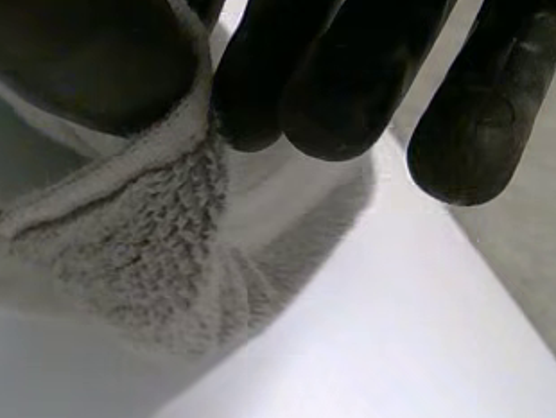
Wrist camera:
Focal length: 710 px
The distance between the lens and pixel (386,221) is 21.5 in.
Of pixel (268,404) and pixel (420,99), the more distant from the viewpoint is pixel (420,99).
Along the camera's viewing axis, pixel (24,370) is 9.2 in out.
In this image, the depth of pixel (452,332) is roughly 20.2 in.
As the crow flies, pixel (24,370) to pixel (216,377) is 3.5 in.
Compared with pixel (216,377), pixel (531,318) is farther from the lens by 14.0 in.
